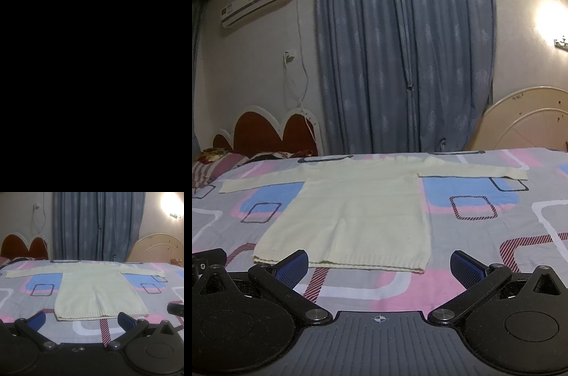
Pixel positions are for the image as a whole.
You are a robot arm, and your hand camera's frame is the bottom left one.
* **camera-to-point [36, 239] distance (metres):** 1.488
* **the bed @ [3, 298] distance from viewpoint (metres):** 0.381
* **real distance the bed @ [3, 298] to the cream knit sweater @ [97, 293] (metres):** 0.436
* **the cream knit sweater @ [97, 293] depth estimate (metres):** 0.488
